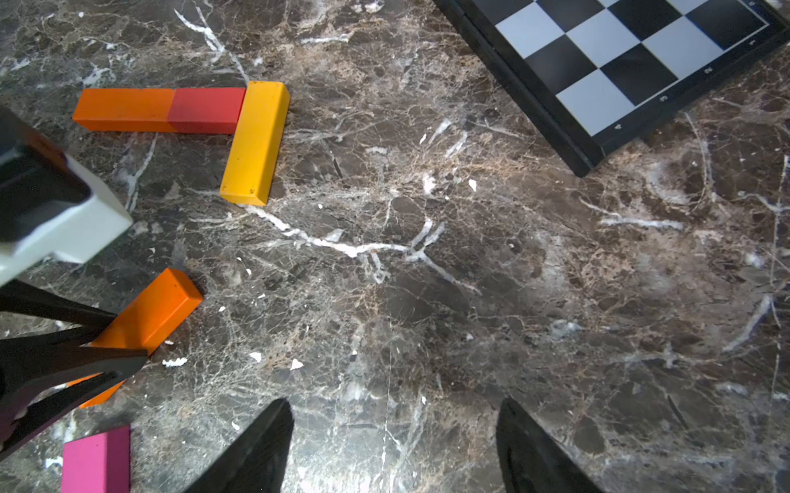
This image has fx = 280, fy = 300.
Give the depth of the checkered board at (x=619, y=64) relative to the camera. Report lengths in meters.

About 0.17 m.

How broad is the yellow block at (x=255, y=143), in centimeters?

About 3 cm.

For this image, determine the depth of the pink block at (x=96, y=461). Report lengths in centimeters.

About 16 cm.

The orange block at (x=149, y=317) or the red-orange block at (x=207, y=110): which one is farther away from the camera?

The red-orange block.

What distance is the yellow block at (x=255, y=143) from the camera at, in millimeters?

About 204 mm.

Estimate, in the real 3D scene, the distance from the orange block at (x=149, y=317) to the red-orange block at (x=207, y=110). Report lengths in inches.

About 6 in.

